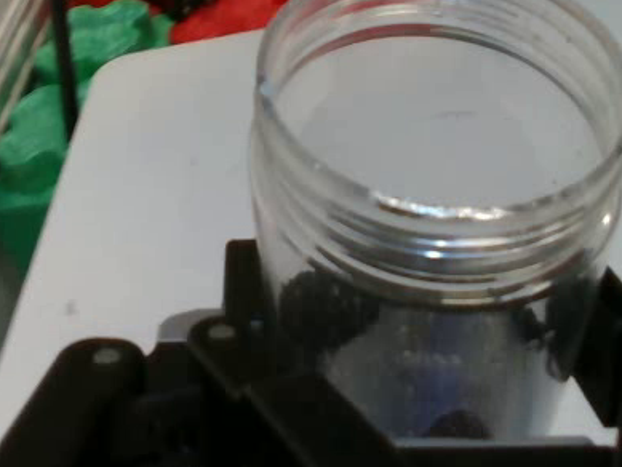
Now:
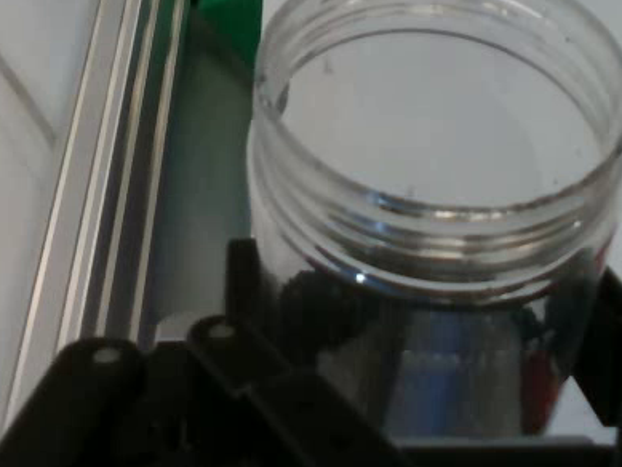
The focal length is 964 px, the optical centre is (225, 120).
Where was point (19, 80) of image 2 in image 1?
out of view
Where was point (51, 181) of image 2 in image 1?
out of view
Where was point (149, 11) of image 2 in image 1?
out of view
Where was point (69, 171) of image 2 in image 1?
out of view
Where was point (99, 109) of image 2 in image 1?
out of view
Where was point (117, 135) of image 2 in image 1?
out of view
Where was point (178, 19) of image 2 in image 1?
out of view
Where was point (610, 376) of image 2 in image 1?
on the gripper
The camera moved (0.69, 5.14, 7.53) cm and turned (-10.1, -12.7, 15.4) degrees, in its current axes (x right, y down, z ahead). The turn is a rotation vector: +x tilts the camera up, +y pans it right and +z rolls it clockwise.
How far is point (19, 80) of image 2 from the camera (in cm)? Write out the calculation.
Match in image 1: out of view, so can't triangulate
Estimated depth ~ 69.0 cm
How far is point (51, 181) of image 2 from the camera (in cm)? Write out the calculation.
Match in image 1: out of view, so can't triangulate
Estimated depth ~ 64.2 cm
